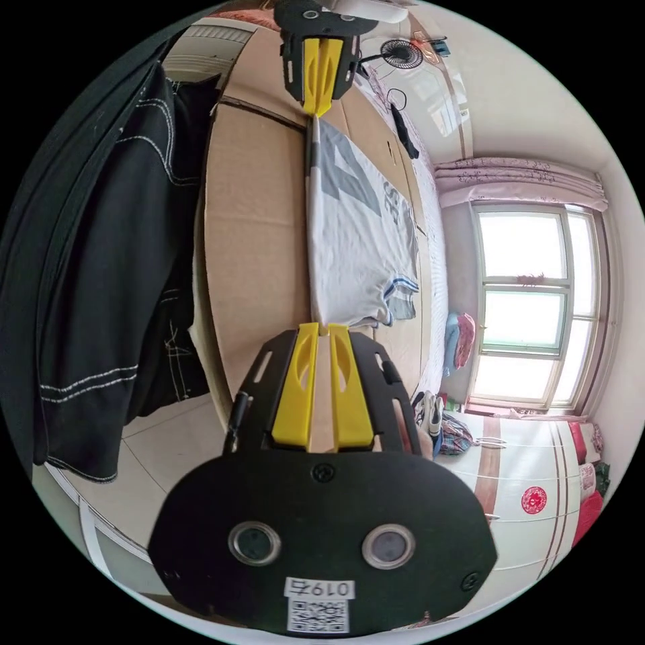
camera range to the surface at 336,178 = 0.3m
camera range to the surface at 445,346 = 2.3m
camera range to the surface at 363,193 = 0.4m
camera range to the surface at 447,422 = 2.0m
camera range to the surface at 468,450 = 1.6m
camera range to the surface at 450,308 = 2.6m
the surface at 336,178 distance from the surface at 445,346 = 2.7m
